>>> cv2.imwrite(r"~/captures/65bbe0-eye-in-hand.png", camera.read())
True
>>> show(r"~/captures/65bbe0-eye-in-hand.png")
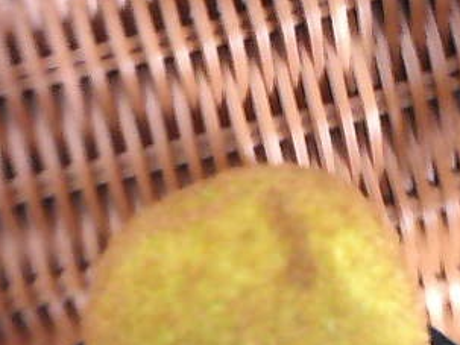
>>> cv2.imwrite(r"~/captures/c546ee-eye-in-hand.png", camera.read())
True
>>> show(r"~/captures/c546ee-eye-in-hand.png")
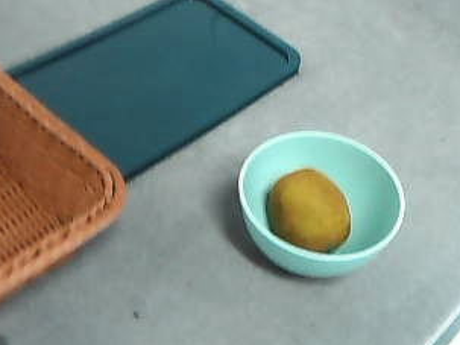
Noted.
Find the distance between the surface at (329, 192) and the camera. 51.0 cm.
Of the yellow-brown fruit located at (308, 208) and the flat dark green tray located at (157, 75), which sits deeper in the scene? The flat dark green tray.
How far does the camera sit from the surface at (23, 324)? 46.0 cm.
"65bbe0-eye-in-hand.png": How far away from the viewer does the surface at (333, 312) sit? 9.0 cm.
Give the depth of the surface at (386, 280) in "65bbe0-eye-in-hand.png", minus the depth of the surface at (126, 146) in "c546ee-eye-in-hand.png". -48.0 cm.
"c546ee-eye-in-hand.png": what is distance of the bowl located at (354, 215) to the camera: 54.0 cm.
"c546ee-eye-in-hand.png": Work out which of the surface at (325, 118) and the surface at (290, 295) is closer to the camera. The surface at (290, 295).
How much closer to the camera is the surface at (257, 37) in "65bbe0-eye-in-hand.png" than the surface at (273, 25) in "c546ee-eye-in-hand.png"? 57.8 cm.
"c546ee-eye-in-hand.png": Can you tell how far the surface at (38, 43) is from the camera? 65.8 cm.
